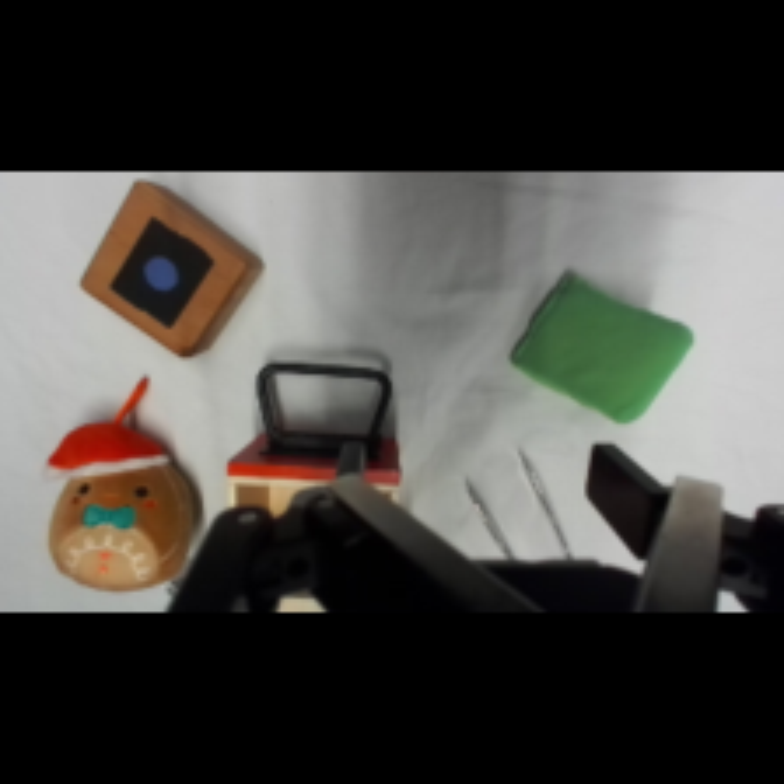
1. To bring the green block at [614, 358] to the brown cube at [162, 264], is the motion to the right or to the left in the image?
left
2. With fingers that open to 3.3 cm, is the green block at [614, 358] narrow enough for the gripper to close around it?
no
